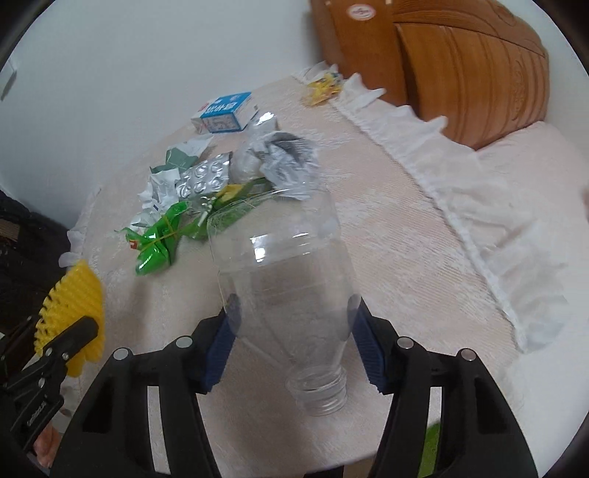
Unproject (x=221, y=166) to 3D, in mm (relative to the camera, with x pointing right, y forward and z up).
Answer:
(-86, 247, 89)

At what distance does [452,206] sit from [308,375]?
0.19 meters

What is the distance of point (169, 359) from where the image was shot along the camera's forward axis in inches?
2.48

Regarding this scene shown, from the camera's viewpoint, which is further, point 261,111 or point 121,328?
point 261,111

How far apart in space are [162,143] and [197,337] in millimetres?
480

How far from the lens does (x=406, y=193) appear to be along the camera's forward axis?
0.647 feet

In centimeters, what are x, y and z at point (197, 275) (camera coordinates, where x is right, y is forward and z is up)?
(-9.9, 21.7, -3.5)

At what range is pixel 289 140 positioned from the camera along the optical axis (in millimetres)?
190

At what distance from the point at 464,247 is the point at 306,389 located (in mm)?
167

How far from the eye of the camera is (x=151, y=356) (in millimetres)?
66

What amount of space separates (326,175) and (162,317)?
236mm

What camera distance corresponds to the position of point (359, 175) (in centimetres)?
22.3

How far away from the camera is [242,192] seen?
0.689ft

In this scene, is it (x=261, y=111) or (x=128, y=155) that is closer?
(x=261, y=111)

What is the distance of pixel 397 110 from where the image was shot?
253 millimetres

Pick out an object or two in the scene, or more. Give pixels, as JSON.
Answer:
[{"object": "clear plastic bottle", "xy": [291, 294]}]

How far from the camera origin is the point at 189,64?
0.31m

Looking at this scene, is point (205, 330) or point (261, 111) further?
point (261, 111)
